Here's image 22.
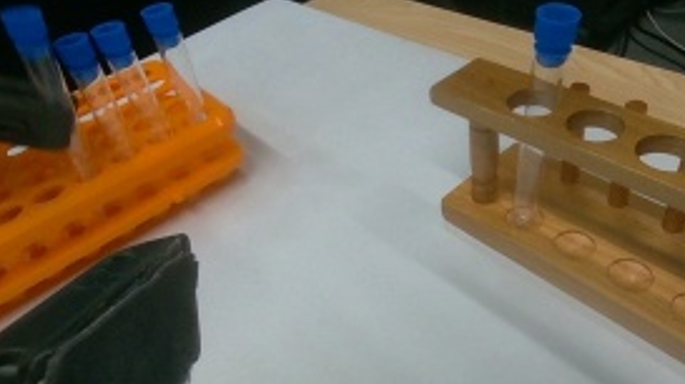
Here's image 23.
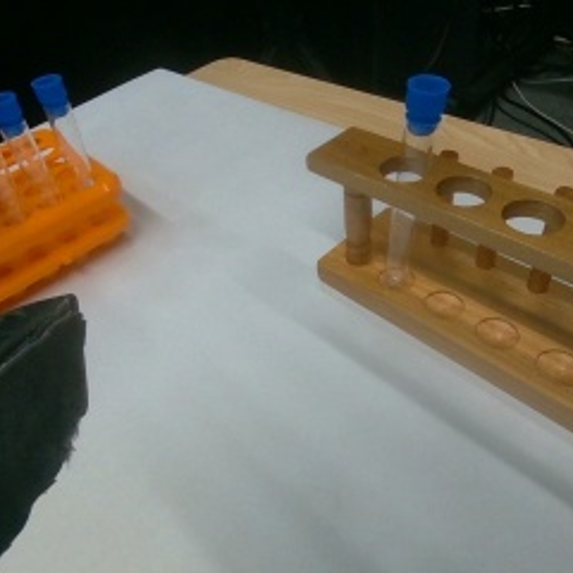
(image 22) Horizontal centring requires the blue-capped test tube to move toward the right.
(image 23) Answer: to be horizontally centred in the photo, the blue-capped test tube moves right.
